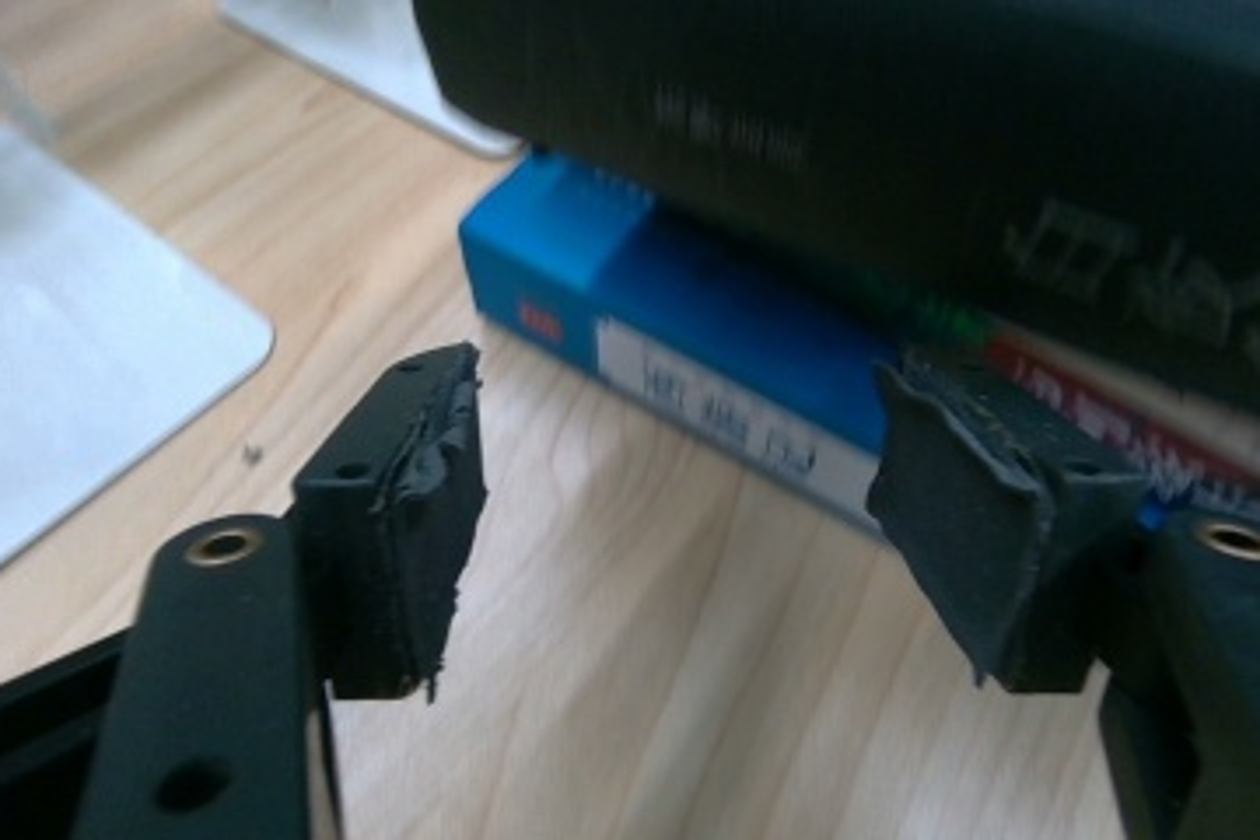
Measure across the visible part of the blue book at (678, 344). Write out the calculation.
True size ≈ 3.4 cm
Edge pixels: (646, 403), (731, 250)
Apparent size = √((731 - 646)² + (403 - 250)²) = 175 px
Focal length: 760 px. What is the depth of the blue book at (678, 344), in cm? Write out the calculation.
Depth = focal length × true size / apparent size = 760 × 3.4 / 175 = 14.8 cm
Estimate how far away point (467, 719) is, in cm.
12.8
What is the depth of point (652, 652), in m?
0.133
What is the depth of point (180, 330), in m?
0.175
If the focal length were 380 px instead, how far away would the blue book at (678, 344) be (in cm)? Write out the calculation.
Depth = focal length × true size / apparent size = 380 × 3.4 / 175 = 7.4 cm
